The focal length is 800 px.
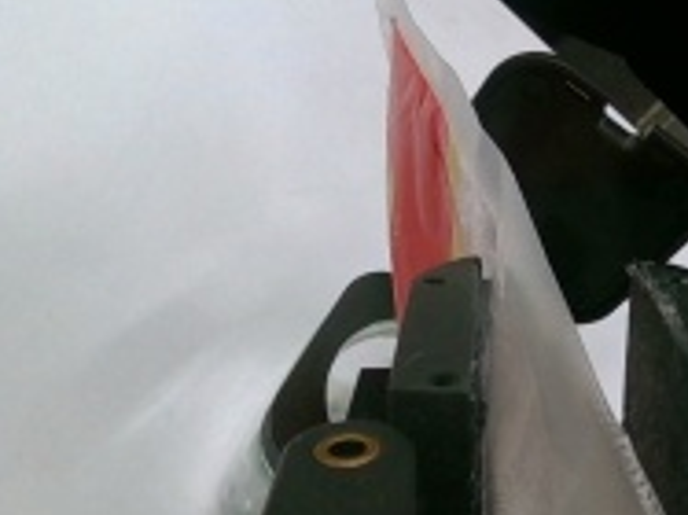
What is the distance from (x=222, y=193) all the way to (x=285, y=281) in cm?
4.6

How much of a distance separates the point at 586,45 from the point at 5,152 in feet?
3.675

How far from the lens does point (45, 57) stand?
1.156 feet

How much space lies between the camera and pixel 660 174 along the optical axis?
0.206 metres

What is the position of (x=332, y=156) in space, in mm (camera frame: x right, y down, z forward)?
(-3, -45, 372)

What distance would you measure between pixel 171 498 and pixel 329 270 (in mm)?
112

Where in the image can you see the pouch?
[535, 428]

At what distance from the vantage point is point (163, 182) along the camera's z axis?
0.340 m

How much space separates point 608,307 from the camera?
238 mm

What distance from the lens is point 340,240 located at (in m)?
0.351

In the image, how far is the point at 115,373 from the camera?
295mm

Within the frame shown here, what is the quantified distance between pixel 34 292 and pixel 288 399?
125mm

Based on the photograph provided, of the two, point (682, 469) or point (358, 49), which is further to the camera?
point (358, 49)

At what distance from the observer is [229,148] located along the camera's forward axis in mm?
358

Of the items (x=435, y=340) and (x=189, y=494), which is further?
(x=189, y=494)

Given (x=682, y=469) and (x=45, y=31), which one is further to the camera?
(x=45, y=31)

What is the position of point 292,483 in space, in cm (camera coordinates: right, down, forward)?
(-0.4, 1.9, 6.9)

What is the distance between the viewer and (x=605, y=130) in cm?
20.8
